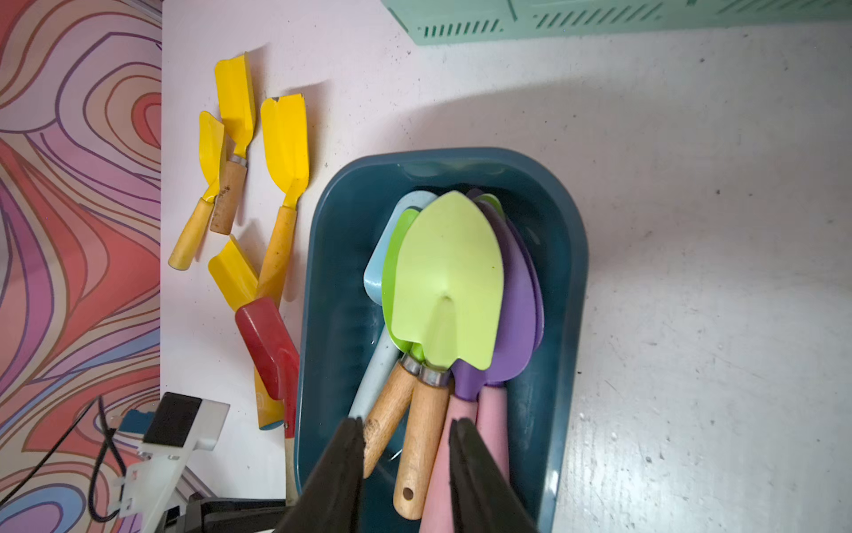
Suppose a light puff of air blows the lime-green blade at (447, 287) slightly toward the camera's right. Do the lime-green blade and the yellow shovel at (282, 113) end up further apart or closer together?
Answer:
further apart
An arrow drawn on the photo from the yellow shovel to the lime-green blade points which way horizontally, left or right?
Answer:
right
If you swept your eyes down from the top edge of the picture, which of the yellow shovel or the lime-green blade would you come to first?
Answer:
the yellow shovel
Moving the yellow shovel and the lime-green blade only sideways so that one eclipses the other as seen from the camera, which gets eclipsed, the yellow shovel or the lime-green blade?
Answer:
the yellow shovel
